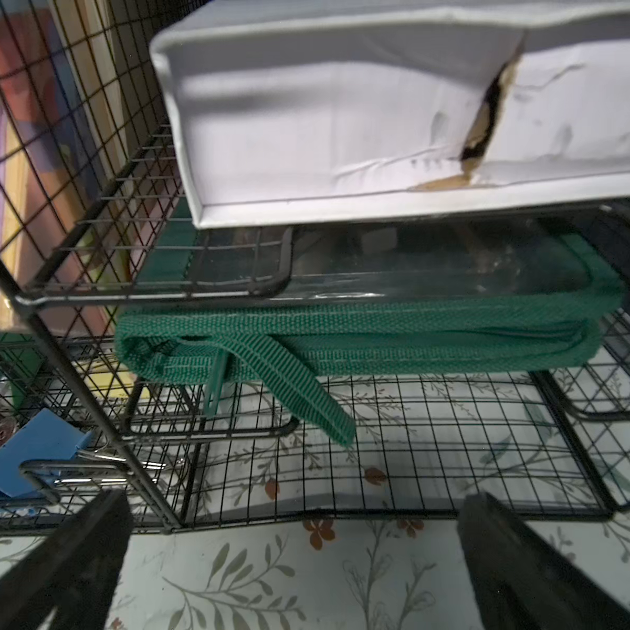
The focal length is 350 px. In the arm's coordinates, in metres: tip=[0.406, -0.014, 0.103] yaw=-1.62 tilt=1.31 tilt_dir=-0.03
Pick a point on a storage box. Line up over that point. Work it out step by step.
Storage box: at (392, 108)
Where the gripper would land: (312, 601)
Error right in the image ≈ 0.026 m
Error up in the image ≈ 0.056 m
Image right, in the arm's axes = (cos(yaw), sin(yaw)) = (cos(-1.62), sin(-1.62)) = (-0.049, -0.999)
Image up, in the arm's axes = (-sin(yaw), cos(yaw)) = (0.999, -0.049)
Move = error right × image right + error up × image up = 0.026 × (-0.049, -0.999) + 0.056 × (0.999, -0.049) = (0.055, -0.029) m
New position = tip + move = (0.406, -0.014) + (0.055, -0.029) = (0.461, -0.043) m
Distance to move = √(0.055² + (-0.029)²) = 0.062 m
Lined up to begin with (within 0.02 m)? 0.062 ≥ 0.02, so no
